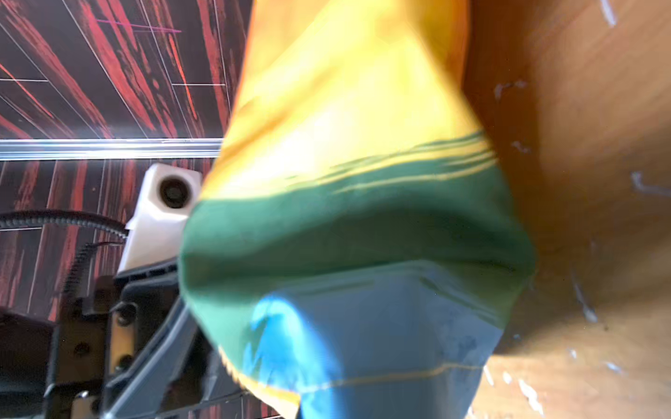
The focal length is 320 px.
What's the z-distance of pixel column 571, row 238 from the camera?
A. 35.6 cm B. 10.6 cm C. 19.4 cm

B

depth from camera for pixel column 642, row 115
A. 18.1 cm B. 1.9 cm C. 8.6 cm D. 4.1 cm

C

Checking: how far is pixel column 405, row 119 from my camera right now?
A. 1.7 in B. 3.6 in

B

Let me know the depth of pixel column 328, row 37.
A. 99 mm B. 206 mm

A

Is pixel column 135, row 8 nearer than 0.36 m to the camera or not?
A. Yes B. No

B

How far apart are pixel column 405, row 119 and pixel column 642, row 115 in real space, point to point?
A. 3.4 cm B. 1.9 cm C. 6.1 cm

C

